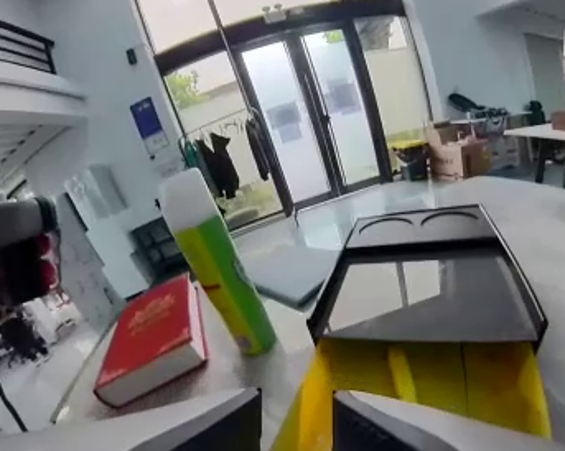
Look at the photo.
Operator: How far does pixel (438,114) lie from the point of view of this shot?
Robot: 318 centimetres.
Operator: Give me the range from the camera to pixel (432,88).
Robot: 310 centimetres.
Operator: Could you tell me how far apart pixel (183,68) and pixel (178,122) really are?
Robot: 73 centimetres.
